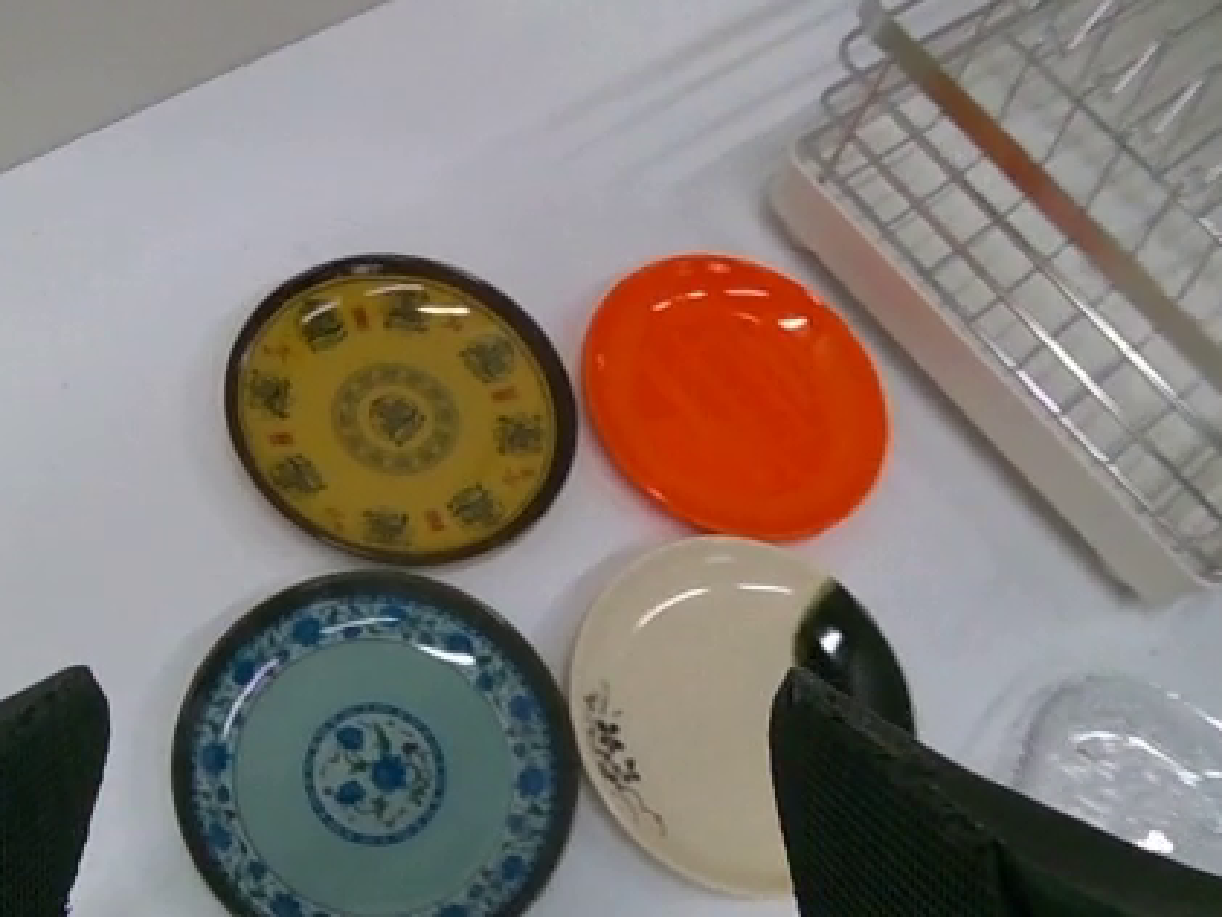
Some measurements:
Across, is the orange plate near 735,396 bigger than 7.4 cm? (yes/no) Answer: yes
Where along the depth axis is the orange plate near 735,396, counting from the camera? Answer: about 53.4 cm
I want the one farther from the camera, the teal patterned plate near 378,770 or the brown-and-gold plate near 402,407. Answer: the brown-and-gold plate
